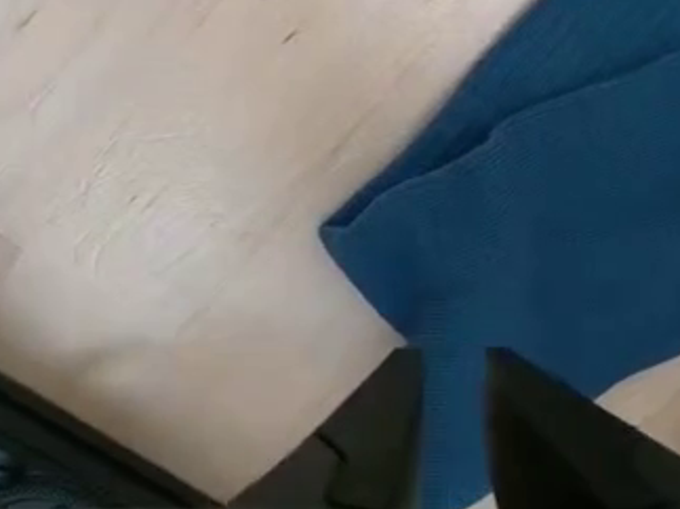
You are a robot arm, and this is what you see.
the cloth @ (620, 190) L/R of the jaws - Right.
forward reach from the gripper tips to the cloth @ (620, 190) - 3.4in.
